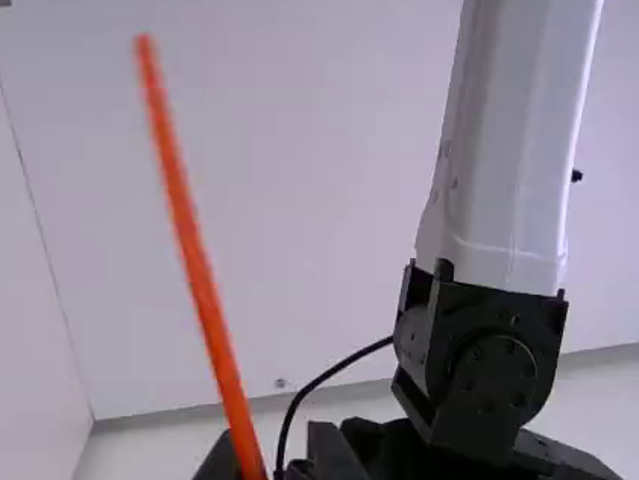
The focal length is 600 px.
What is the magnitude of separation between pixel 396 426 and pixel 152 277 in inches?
24.05

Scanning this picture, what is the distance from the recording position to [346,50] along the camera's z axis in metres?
0.775

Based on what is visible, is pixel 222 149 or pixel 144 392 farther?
pixel 144 392

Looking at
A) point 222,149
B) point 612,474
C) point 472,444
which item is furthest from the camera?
point 222,149

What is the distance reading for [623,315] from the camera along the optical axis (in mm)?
962

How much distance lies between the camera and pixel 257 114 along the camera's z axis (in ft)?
2.582

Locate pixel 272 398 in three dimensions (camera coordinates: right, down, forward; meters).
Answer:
(-0.075, 0.249, 0.932)

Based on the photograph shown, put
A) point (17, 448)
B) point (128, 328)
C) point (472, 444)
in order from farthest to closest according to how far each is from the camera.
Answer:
point (128, 328), point (17, 448), point (472, 444)

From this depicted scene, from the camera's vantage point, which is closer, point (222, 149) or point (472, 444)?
point (472, 444)

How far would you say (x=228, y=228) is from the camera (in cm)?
83.3

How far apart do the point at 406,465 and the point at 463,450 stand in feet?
0.094

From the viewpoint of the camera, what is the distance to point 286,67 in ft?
2.533

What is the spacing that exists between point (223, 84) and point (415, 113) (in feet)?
0.849

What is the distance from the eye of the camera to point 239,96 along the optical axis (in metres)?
0.775

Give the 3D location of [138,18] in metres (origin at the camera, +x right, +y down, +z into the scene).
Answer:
(-0.226, -0.276, 0.728)

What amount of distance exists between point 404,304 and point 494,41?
132mm

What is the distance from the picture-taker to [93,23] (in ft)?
2.368

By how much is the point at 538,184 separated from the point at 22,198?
2.235ft

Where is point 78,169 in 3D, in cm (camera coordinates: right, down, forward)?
(-32.3, -9.4, 77.6)

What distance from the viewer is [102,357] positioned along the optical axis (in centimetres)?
86.8

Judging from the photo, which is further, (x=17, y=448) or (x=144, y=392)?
(x=144, y=392)

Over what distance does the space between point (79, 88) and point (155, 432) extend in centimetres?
52.5

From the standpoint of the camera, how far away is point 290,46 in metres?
0.764
